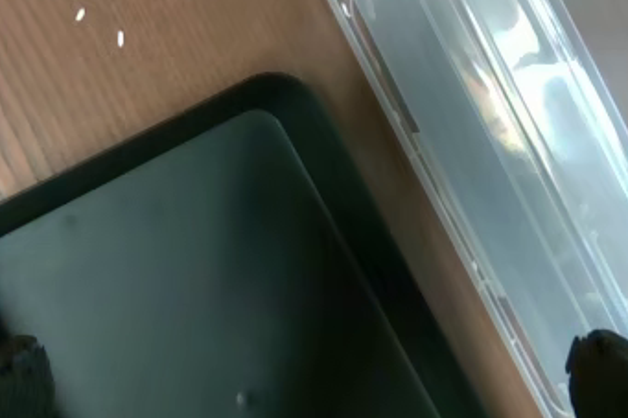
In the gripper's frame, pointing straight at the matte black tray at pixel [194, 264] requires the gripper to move down.
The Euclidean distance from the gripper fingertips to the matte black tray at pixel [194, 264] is 205 mm.
